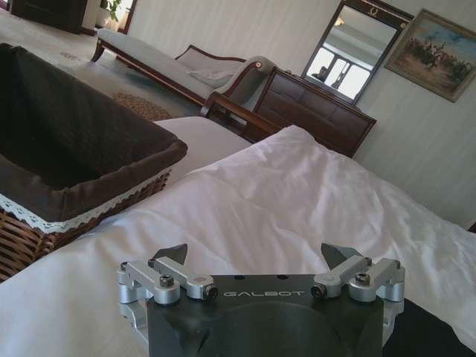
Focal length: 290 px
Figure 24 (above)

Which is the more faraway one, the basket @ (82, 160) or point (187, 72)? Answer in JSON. {"answer": "point (187, 72)"}
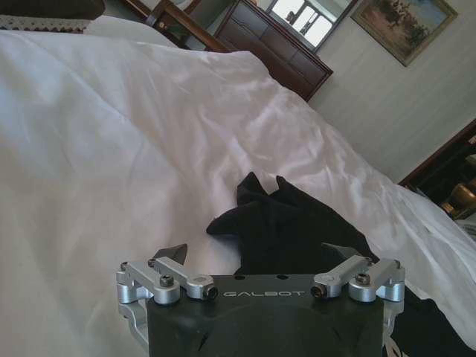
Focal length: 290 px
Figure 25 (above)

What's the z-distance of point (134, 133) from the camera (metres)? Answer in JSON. {"answer_m": 0.3}
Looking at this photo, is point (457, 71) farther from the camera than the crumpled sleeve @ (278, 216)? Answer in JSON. {"answer": true}
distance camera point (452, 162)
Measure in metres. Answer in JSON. {"answer_m": 3.2}
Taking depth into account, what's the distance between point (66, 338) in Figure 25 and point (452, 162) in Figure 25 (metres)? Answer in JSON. {"answer_m": 3.9}
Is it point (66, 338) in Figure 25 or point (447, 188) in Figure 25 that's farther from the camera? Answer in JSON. {"answer": "point (447, 188) in Figure 25"}
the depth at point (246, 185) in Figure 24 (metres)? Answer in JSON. {"answer_m": 0.6}
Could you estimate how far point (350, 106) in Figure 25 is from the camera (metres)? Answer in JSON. {"answer_m": 3.3}
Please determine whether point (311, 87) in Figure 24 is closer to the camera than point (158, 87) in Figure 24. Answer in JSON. {"answer": true}
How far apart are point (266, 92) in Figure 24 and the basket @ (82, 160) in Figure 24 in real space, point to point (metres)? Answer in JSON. {"answer_m": 2.6}
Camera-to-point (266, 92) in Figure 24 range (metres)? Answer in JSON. {"answer_m": 3.0}
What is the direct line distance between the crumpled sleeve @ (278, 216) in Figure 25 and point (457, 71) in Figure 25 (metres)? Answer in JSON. {"answer_m": 3.6}
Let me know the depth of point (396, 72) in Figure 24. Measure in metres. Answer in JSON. {"answer_m": 3.0}
